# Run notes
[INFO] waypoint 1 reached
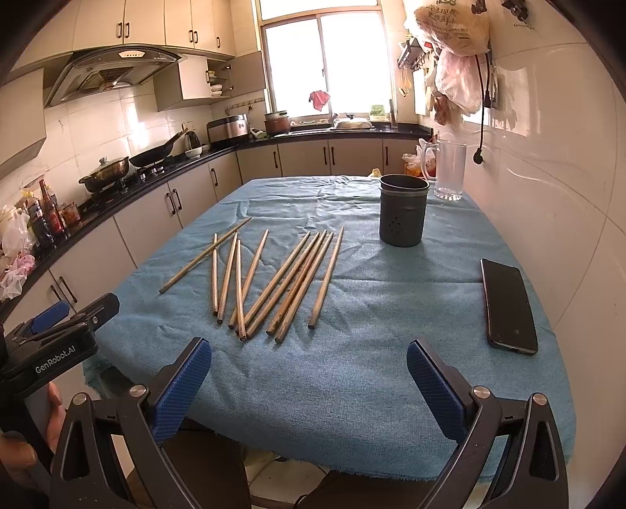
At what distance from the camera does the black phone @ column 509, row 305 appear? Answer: 219 mm
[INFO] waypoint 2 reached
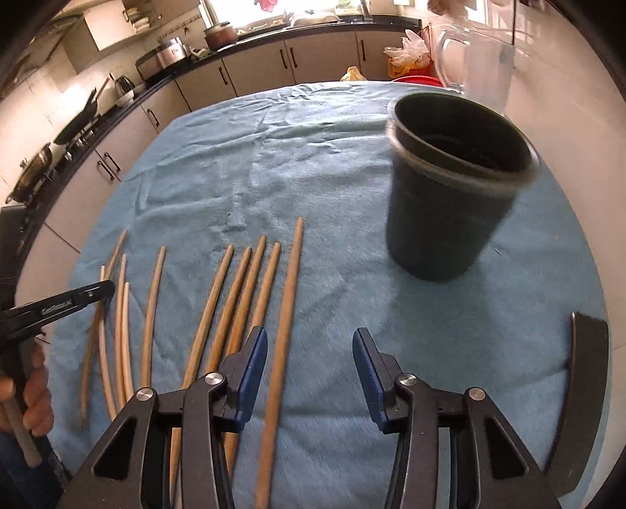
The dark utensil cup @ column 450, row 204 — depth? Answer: 86 mm
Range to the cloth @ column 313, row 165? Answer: 224 mm
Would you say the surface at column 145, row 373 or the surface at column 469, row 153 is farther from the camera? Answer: The surface at column 145, row 373
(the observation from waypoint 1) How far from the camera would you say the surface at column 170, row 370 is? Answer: 77 mm
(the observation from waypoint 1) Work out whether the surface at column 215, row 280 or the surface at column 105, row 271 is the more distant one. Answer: The surface at column 105, row 271
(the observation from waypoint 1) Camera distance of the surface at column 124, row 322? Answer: 273 mm
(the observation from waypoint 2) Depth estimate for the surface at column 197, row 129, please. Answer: 345 mm
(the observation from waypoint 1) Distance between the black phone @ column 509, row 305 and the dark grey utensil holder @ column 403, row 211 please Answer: 203 mm
